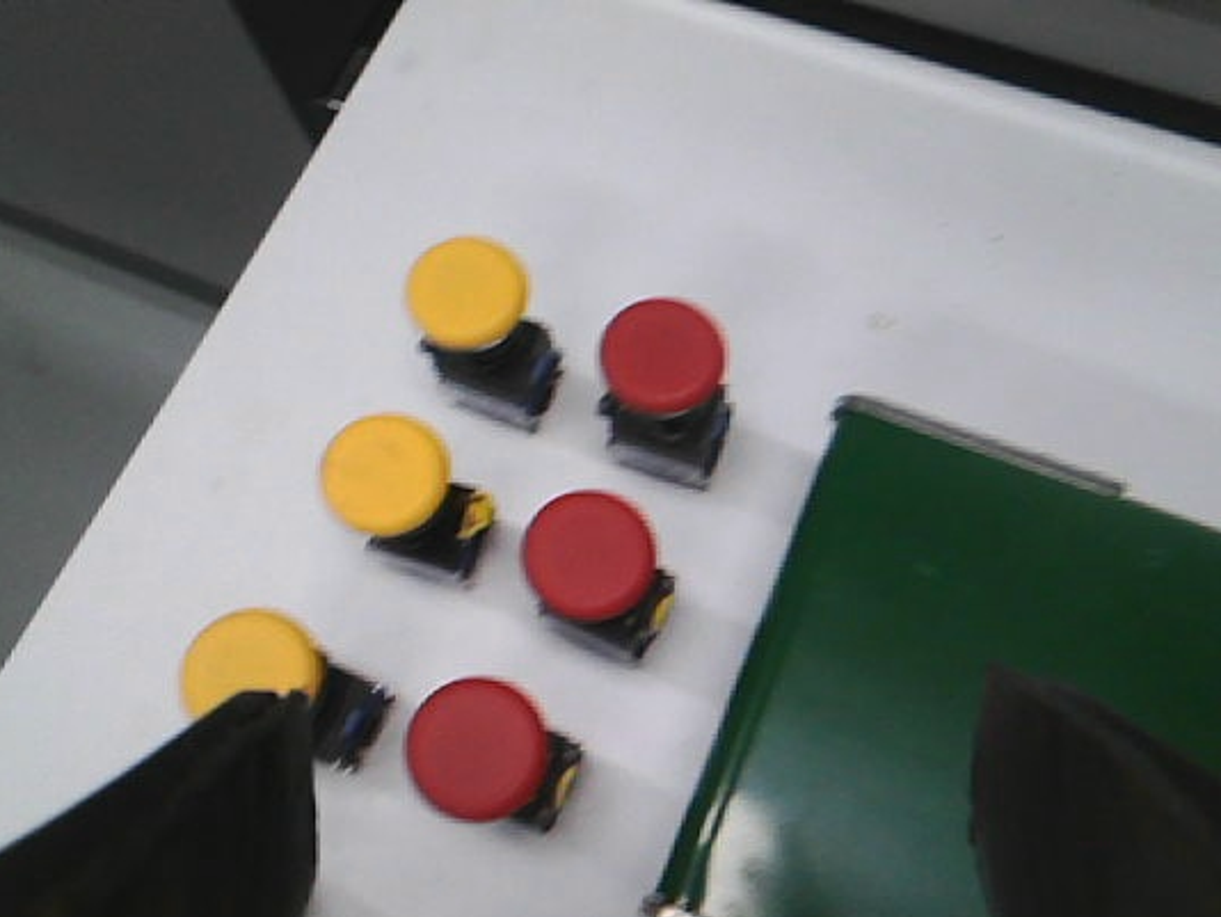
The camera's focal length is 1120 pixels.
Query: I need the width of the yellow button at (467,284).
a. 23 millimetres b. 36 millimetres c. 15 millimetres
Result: b
